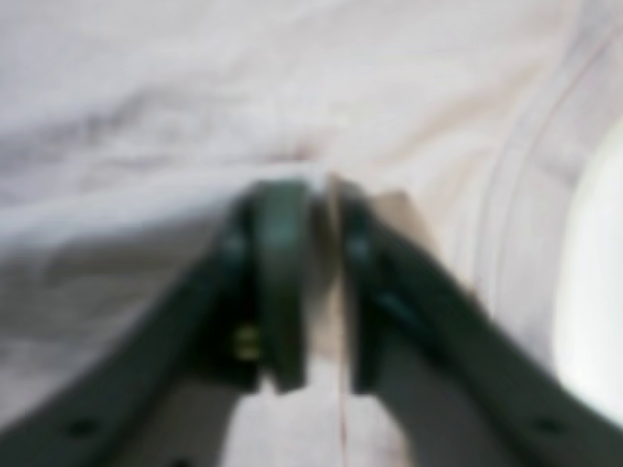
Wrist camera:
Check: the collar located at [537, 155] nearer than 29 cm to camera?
Yep

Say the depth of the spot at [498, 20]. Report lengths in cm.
18.2 cm

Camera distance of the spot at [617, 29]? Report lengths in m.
0.181 m

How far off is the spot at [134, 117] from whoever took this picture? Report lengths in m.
0.164 m

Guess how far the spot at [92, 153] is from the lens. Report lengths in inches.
6.5 in

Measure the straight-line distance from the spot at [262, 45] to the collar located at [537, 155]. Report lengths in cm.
10.5 cm

